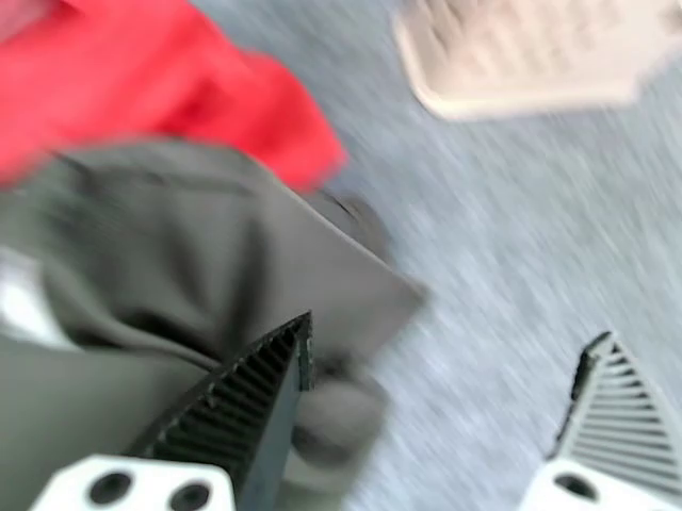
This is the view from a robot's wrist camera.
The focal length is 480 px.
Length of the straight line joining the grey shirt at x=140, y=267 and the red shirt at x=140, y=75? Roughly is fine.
75 mm.

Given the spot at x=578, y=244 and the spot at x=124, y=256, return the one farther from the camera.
The spot at x=578, y=244.

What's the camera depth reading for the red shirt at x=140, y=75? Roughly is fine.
185 mm.

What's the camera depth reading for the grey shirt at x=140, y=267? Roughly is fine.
168 mm.

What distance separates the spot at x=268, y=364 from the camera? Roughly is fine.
112 mm.

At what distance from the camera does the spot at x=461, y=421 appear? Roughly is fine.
189 mm.

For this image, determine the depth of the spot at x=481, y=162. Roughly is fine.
222 mm.

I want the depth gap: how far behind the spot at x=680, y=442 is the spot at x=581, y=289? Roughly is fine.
132 mm.

